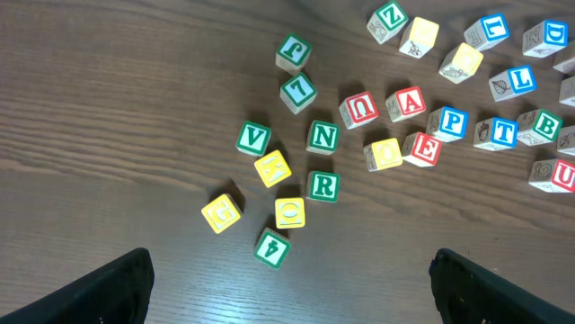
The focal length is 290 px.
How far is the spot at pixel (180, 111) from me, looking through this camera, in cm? 33.6cm.
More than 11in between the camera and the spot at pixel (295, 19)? Yes.
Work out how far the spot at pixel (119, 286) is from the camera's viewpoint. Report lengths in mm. 81mm.
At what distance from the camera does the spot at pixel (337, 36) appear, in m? 0.358m.
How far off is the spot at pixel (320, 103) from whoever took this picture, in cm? 34.8cm.
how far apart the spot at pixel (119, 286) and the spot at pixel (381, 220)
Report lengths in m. 0.303m.
